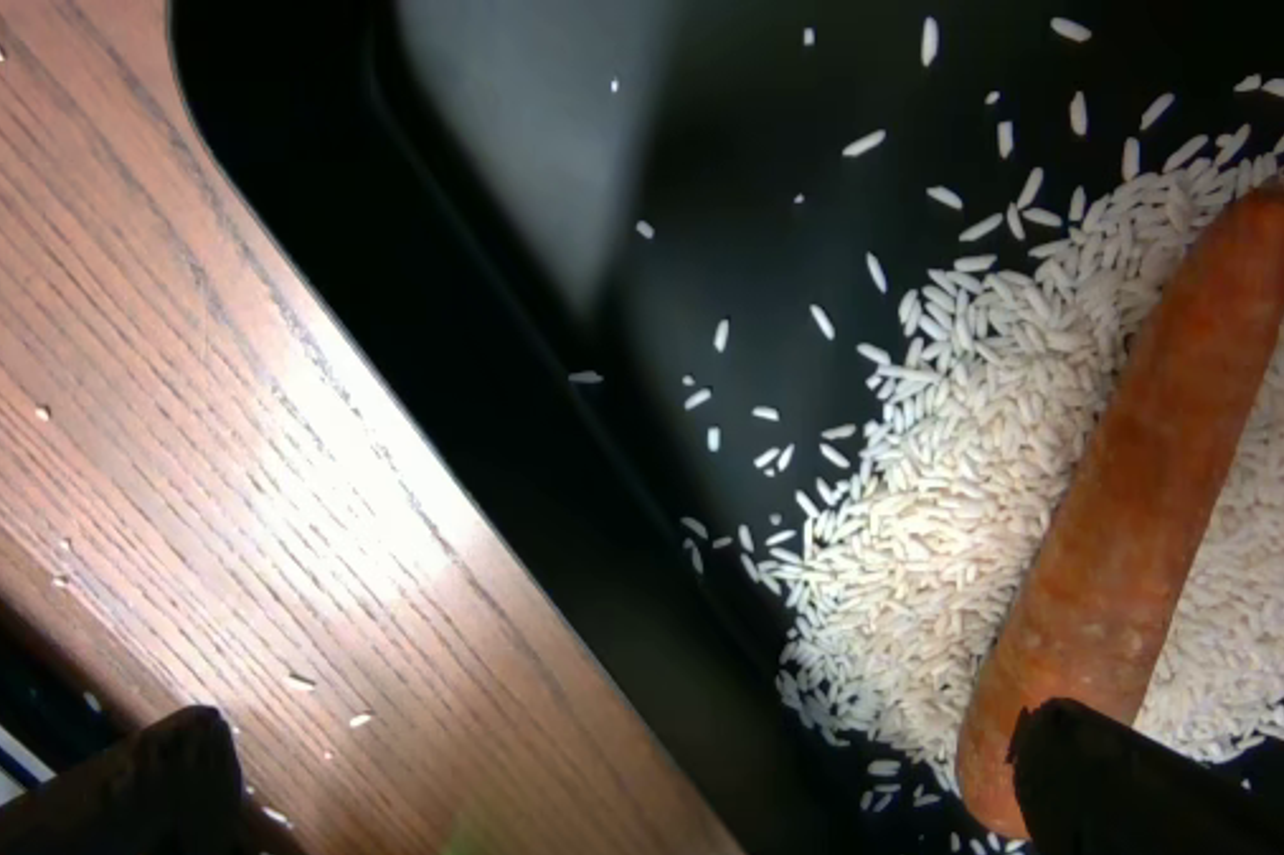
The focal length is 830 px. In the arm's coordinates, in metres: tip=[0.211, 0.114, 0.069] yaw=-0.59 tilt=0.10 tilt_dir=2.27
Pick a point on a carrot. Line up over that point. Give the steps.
Carrot: at (1089, 617)
Spot straight below the gripper: (654, 465)
Gap right in the picture ≈ 0.079 m
Gap up in the picture ≈ -0.013 m
Picture right, in the arm's axes = (cos(yaw), sin(yaw)) = (cos(-0.59), sin(-0.59)) = (0.831, -0.556)
Picture up, in the arm's axes = (-sin(yaw), cos(yaw)) = (0.556, 0.831)
Move = gap right · picture right + gap up · picture up = 0.079 · (0.831, -0.556) + (-0.013) · (0.556, 0.831) = (0.058, -0.055) m
Goal = tip + move = (0.211, 0.114) + (0.058, -0.055) = (0.269, 0.059) m
Length of the move = √(0.058² + (-0.055)²) = 0.080 m
Lined up before moving (within 0.02 m)? 0.080 ≥ 0.02, so no
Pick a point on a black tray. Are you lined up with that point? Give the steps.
Black tray: at (447, 168)
Spot straight below the gripper: (654, 465)
Gap right in the picture ≈ -0.038 m
Gap up in the picture ≈ 0.057 m
Picture right, in the arm's axes = (cos(yaw), sin(yaw)) = (cos(-0.59), sin(-0.59)) = (0.831, -0.556)
Picture up, in the arm's axes = (-sin(yaw), cos(yaw)) = (0.556, 0.831)
Move = gap right · picture right + gap up · picture up = -0.038 · (0.831, -0.556) + 0.057 · (0.556, 0.831) = (0.000, 0.068) m
Goal = tip + move = (0.211, 0.114) + (0.000, 0.068) = (0.211, 0.182) m
Length of the move = √(0.000² + 0.068²) = 0.068 m
Lined up (within 0.02 m)? 0.068 ≥ 0.02, so no
